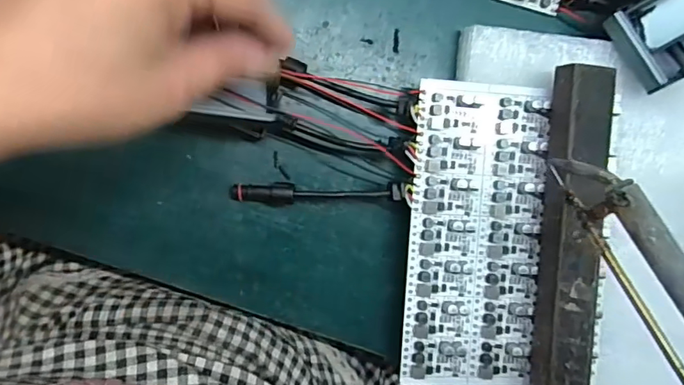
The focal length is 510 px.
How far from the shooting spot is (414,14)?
300 mm

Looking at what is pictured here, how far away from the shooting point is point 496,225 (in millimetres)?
298

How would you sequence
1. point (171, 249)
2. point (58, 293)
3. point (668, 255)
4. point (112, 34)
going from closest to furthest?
point (112, 34) < point (668, 255) < point (171, 249) < point (58, 293)

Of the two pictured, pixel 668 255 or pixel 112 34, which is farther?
pixel 668 255

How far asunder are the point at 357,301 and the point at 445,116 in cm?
11.9

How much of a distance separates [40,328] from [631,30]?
395 millimetres

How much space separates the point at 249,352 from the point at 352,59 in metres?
0.19

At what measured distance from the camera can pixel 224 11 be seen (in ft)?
0.57

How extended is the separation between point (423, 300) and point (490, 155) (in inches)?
3.56

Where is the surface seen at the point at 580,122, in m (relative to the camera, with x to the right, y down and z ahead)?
(0.126, -0.038, 0.282)

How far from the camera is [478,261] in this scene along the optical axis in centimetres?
30.2

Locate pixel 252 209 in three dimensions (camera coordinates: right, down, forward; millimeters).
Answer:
(-53, 10, 292)

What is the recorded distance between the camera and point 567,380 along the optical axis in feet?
0.97

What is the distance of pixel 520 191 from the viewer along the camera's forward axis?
0.30 meters

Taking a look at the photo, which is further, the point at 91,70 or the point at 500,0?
the point at 500,0

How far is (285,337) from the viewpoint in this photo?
34.3 centimetres

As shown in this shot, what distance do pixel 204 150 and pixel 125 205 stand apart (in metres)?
0.05

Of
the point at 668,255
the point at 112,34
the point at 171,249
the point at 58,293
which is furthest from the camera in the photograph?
the point at 58,293

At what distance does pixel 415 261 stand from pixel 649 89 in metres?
0.16

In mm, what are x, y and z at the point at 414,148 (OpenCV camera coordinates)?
(40, -25, 289)

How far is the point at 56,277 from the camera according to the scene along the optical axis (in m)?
0.33

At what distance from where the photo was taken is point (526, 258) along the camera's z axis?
30.7 centimetres

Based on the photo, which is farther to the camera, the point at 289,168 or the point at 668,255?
the point at 289,168
